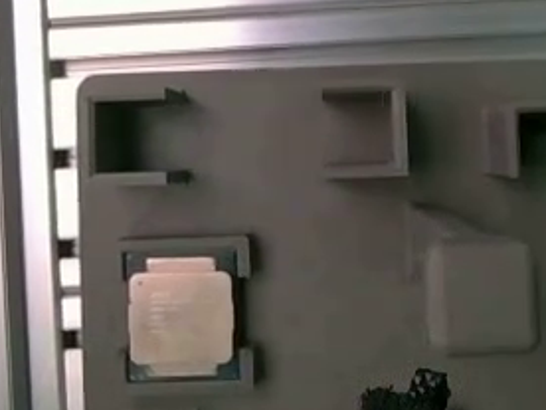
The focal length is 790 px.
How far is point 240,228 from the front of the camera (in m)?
0.348

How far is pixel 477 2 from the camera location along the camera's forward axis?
33.8 cm

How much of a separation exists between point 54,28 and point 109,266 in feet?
0.356

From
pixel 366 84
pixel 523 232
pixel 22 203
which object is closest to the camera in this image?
pixel 366 84

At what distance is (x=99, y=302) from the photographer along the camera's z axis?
35.5cm

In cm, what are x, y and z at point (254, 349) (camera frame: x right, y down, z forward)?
(-0.7, 6.2, 35.1)

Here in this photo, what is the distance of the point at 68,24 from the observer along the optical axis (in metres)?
0.354

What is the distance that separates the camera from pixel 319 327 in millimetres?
349

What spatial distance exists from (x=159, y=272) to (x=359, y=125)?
0.342 ft

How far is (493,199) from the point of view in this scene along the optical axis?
1.110 feet

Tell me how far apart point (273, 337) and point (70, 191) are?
0.111 meters

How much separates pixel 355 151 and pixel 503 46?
82mm

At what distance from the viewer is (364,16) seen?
0.343 meters

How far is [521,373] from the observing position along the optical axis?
344 mm

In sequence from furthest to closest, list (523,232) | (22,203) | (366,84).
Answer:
(22,203) → (523,232) → (366,84)

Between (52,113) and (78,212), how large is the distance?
0.150 feet

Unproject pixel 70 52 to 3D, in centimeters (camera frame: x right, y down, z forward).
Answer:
(-9.0, -6.9, 35.5)

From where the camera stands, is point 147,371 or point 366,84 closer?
point 366,84

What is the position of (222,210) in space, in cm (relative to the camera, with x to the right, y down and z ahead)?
(-2.1, 0.2, 34.8)

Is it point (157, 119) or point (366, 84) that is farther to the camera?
point (157, 119)

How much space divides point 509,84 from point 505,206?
5.4cm

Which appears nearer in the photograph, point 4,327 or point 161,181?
point 161,181

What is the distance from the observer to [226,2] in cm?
34.7
